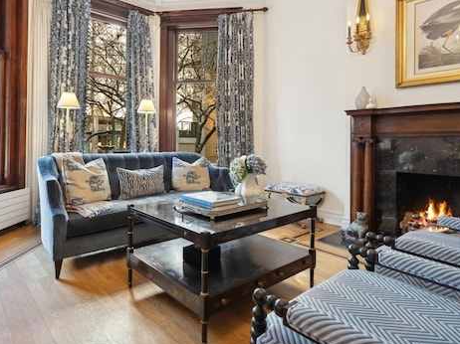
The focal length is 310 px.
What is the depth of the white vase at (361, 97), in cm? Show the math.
Edge pixels: (365, 87), (356, 109)
True size ≈ 23.6 cm
Apparent size = √((365 - 356)² + (109 - 87)²) = 24 px
Depth = focal length · true size / apparent size = 310 · 23.6 / 24 = 304.8 cm
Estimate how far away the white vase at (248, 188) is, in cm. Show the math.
Edge pixels: (256, 174), (238, 196)
True size ≈ 20.2 cm
Apparent size = √((256 - 238)² + (196 - 174)²) = 28 px
Depth = focal length · true size / apparent size = 310 · 20.2 / 28 = 223.6 cm
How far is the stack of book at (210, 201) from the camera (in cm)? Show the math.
Edge pixels: (179, 199), (241, 199)
True size ≈ 38.5 cm
Apparent size = 241 - 179 = 62 px
Depth = focal length · true size / apparent size = 310 · 38.5 / 62 = 192.5 cm
